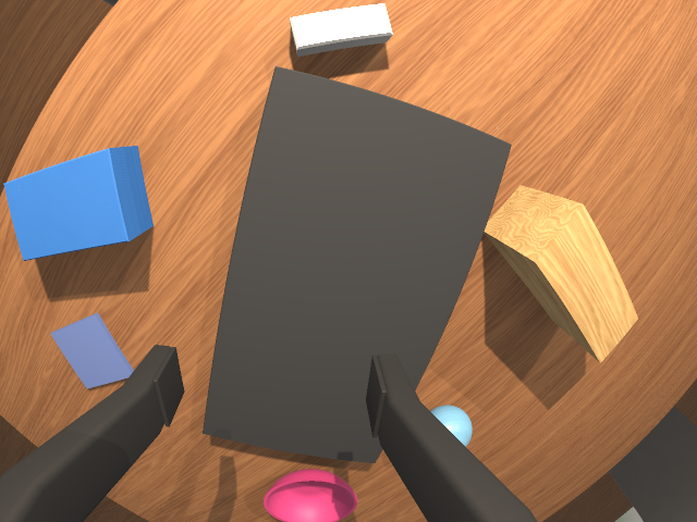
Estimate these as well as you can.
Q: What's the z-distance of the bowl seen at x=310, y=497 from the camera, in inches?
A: 11.8 inches
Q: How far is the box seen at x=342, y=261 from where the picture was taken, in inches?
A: 7.8 inches
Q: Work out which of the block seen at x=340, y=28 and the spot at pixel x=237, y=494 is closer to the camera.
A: the block seen at x=340, y=28
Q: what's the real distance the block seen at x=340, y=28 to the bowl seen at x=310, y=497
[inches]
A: 14.9 inches
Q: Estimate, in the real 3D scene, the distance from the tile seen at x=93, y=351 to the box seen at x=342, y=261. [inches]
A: 8.1 inches
